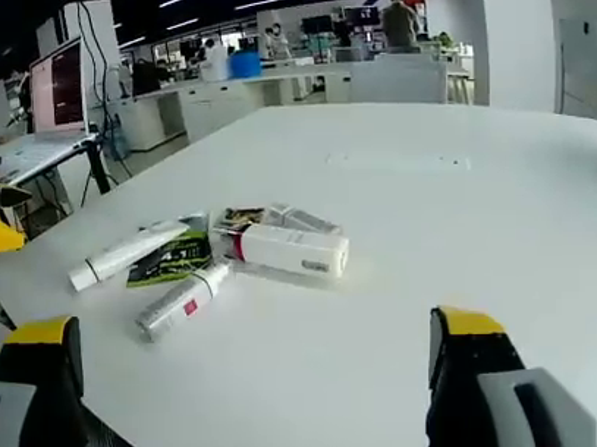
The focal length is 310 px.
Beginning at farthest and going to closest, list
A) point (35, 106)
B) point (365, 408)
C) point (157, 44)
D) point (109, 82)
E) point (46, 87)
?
1. point (157, 44)
2. point (109, 82)
3. point (35, 106)
4. point (46, 87)
5. point (365, 408)

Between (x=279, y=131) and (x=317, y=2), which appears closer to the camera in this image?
(x=279, y=131)

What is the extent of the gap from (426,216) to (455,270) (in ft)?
0.380

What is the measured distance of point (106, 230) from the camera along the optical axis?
459 mm

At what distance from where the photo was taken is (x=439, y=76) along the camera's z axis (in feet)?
3.347

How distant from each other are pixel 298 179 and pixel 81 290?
0.404m

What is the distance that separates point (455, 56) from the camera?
3706 millimetres

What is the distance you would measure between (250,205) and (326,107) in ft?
2.384

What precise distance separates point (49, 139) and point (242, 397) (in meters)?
0.797

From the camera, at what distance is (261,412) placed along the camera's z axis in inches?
8.07

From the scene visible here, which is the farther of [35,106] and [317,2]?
[317,2]

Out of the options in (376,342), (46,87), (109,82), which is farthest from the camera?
(109,82)

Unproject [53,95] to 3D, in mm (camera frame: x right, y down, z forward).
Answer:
(-616, -308, 549)

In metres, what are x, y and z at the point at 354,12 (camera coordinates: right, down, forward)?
(1.030, -3.341, 4.096)

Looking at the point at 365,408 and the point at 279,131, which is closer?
the point at 365,408

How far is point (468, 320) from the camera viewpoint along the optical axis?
0.093m

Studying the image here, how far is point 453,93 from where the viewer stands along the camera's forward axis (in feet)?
7.729

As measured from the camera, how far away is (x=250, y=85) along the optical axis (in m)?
2.564

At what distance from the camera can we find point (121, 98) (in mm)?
3084

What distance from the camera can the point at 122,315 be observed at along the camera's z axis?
0.294 m

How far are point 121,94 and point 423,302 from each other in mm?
3943

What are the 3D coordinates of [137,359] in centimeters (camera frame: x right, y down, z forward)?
(-14.6, 13.6, 24.5)

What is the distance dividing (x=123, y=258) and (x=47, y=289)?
0.136 m
